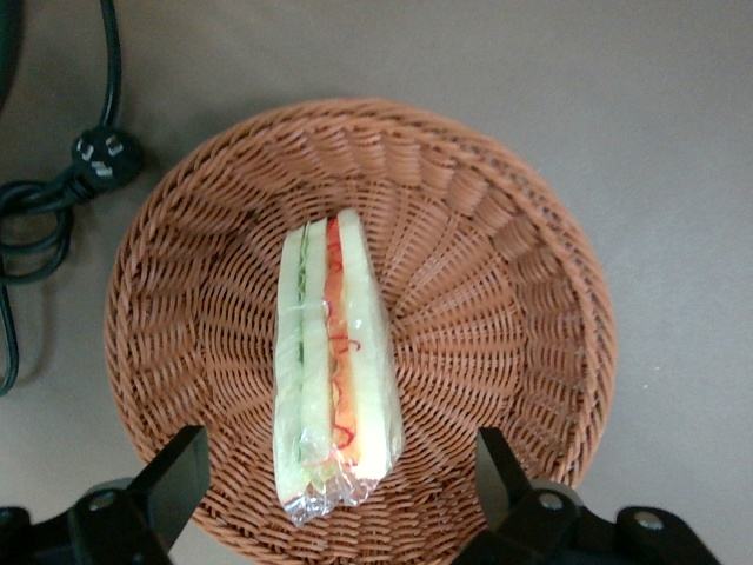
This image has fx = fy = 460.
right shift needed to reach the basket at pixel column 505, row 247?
Yes.
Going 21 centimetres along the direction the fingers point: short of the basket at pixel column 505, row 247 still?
No.
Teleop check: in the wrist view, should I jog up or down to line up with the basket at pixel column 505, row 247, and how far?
Up: 5.8 centimetres.
